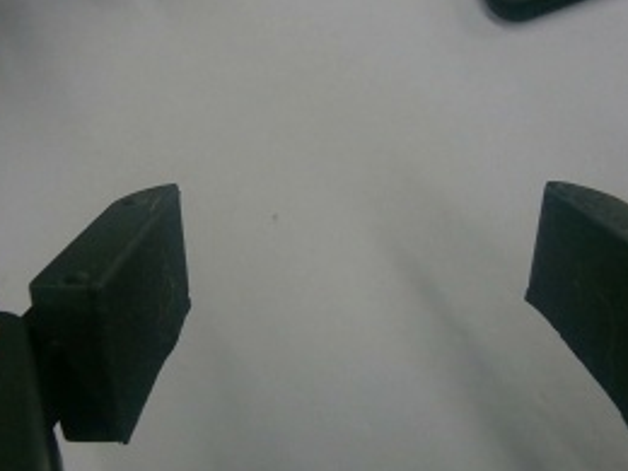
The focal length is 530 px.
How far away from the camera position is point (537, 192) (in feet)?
0.556

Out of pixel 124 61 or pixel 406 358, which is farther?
pixel 124 61

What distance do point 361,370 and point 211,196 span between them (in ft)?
0.301

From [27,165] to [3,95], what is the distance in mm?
58

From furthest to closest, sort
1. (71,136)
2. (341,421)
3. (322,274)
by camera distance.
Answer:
1. (71,136)
2. (322,274)
3. (341,421)

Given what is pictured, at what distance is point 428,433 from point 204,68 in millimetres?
181

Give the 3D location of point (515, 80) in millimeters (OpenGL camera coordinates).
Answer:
(74, 56, -189)

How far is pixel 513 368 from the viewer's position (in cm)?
15.0

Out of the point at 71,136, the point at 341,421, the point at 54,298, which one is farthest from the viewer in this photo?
the point at 71,136

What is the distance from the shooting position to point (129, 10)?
275 mm

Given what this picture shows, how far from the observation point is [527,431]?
0.469 ft

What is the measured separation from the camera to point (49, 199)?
23.5cm

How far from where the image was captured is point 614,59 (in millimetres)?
181

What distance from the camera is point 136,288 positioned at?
0.263 ft

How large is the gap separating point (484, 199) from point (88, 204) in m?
0.163

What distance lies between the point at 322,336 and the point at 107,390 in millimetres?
104

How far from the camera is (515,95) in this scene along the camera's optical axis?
0.186m

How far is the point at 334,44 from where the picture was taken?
222 mm

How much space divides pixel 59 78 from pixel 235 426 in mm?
203

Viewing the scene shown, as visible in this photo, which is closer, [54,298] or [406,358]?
[54,298]

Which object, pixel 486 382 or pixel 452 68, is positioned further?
pixel 452 68

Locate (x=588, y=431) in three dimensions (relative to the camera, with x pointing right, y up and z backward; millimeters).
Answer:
(73, -52, -139)

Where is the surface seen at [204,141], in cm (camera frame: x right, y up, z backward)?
(-4.6, 4.0, -22.2)
